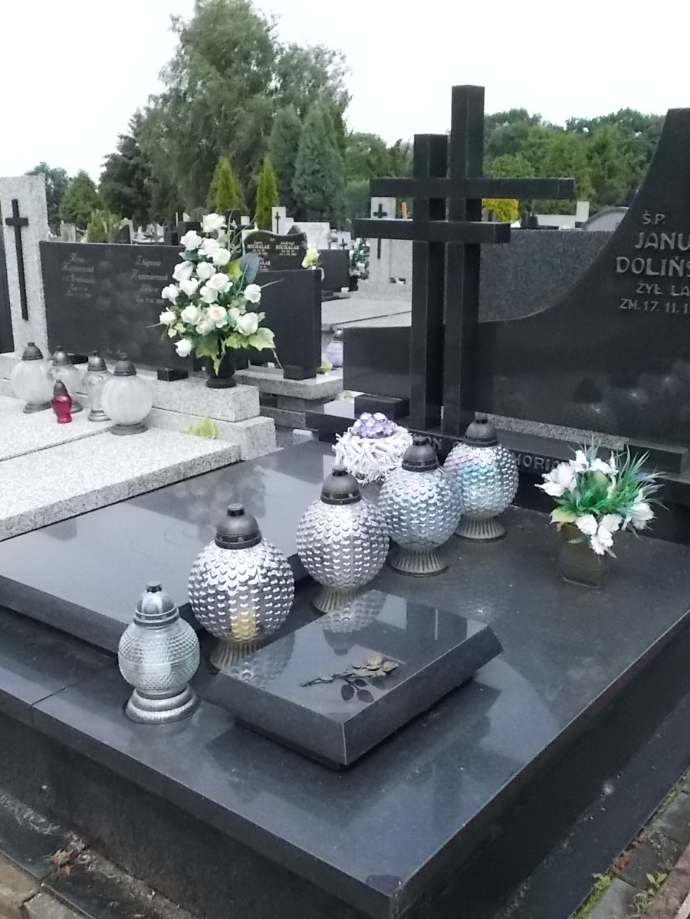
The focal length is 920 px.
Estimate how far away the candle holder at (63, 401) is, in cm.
453.7
